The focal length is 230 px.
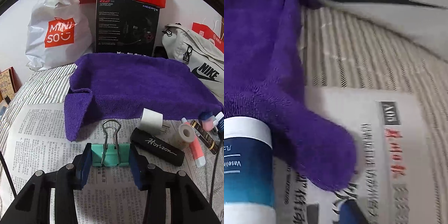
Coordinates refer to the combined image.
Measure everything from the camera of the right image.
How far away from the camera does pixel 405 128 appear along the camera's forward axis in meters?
0.165

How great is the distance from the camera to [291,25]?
179 millimetres

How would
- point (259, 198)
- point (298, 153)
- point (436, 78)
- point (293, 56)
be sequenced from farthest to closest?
point (436, 78) → point (293, 56) → point (298, 153) → point (259, 198)

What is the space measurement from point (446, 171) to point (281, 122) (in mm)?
127

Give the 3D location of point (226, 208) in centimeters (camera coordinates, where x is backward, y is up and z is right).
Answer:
(-8.6, -4.2, -4.6)

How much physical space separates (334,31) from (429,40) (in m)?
0.109

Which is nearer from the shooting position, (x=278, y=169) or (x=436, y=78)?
(x=278, y=169)

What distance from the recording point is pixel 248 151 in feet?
0.346

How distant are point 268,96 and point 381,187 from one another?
0.289 ft

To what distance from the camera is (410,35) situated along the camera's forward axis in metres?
0.250

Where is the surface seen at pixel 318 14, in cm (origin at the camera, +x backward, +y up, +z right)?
(-26.4, 11.8, -1.5)

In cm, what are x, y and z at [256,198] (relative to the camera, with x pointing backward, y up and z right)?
(-9.3, -3.9, -3.5)

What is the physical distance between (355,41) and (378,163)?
5.50 inches

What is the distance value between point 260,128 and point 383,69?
140mm

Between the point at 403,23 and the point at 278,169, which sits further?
the point at 403,23

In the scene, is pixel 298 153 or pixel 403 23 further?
pixel 403 23

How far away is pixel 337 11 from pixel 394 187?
0.732 ft

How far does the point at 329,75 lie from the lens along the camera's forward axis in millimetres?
196

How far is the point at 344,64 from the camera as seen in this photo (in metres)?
0.210

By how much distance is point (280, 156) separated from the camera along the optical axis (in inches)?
5.45

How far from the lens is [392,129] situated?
0.163 meters

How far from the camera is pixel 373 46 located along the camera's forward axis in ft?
0.782

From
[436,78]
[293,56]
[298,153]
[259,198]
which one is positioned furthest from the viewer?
[436,78]
